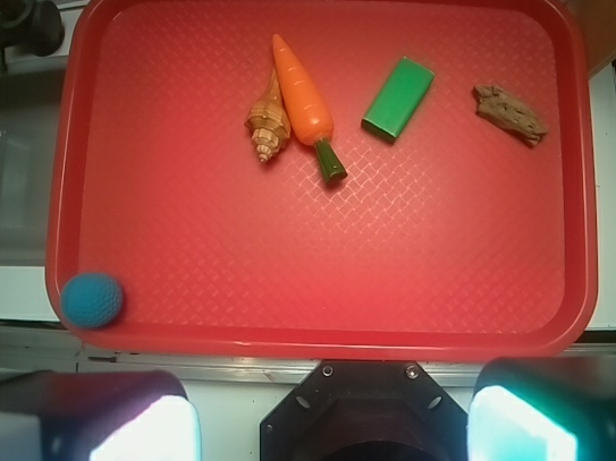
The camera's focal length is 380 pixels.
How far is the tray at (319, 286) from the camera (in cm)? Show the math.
Real span ≈ 41.7 cm
Opposite edges: (55, 170), (592, 170)
Span in pixels = 592 - 55 = 537 px
Depth = focal length · real span / span in pixels = 380 · 41.7 / 537 = 29.5 cm
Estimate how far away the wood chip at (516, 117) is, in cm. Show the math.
Real span ≈ 6.6 cm
Opposite edges: (473, 91), (545, 134)
Span in pixels = √((545 - 473)² + (134 - 91)²) = 84 px
Depth = focal length · real span / span in pixels = 380 · 6.6 / 84 = 29.9 cm
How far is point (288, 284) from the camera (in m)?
0.284
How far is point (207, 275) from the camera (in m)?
0.285
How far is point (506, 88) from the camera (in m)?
0.299
